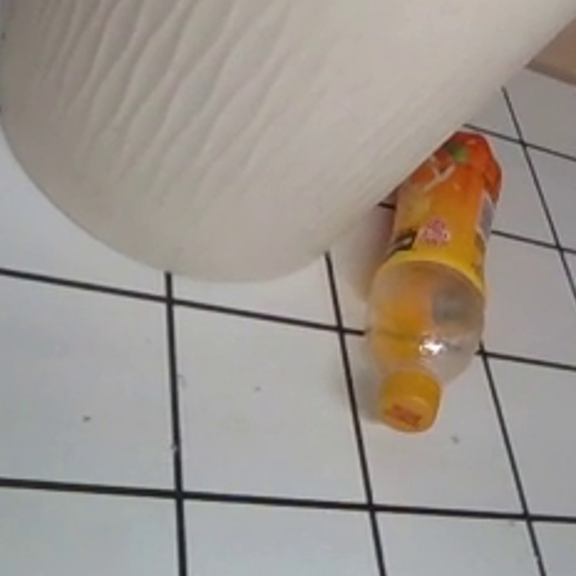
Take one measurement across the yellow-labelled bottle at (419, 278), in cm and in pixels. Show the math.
Actual size ≈ 5.8 cm
Edge pixels: (376, 273), (482, 287)
Size in the image = √((482 - 376)² + (287 - 273)²) = 107 px
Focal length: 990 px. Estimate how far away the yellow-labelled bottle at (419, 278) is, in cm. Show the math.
Depth = focal length × actual size / size in the image = 990 × 5.8 / 107 = 53.7 cm
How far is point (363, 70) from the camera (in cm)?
38.8
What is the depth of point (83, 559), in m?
0.39
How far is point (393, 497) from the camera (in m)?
0.49
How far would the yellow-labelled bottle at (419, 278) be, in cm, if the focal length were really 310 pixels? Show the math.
Depth = focal length × actual size / size in the image = 310 × 5.8 / 107 = 16.8 cm
